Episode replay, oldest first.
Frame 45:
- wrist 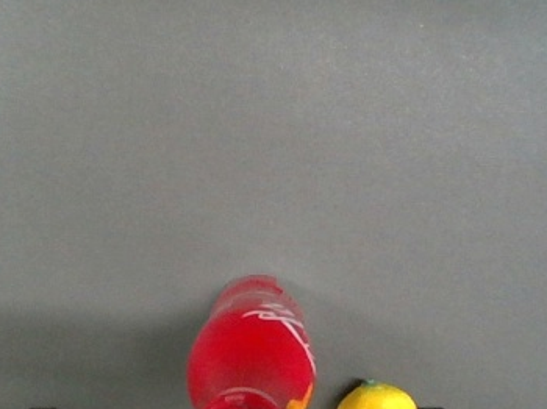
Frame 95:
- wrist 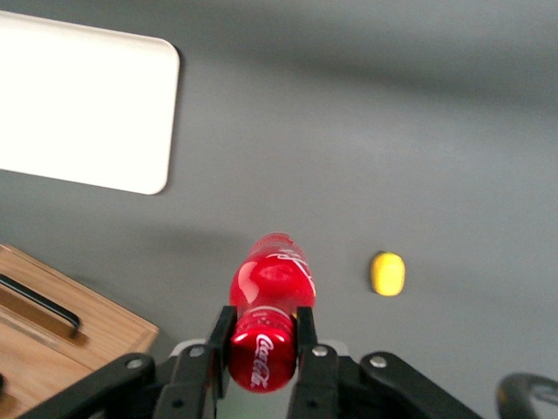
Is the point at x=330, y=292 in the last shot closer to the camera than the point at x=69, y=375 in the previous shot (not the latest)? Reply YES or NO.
NO.

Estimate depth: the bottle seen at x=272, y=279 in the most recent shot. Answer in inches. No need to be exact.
~7 inches.

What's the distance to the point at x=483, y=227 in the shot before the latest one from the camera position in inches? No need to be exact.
~14 inches.

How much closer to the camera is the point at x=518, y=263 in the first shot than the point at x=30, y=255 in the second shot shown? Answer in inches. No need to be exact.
11 inches.

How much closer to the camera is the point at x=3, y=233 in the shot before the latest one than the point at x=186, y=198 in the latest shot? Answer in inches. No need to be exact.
11 inches.

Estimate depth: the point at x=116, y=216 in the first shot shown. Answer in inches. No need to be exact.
~14 inches.

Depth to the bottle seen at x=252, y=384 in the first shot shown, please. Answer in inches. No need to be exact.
~7 inches.

